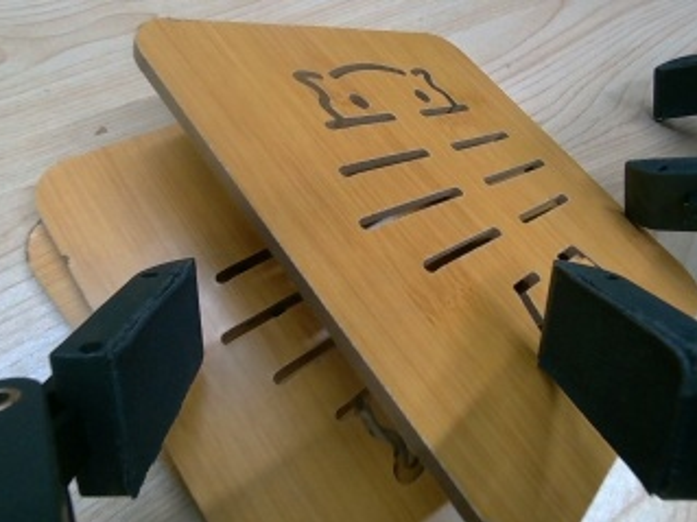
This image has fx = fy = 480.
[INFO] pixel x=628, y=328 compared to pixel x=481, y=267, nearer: pixel x=628, y=328
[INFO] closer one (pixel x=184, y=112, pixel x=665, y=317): pixel x=665, y=317
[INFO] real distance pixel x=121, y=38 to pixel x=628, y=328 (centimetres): 18
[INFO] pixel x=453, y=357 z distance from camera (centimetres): 9
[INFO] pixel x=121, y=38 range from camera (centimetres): 16
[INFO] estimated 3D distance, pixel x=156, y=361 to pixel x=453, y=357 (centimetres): 5
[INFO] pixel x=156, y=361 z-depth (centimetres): 7
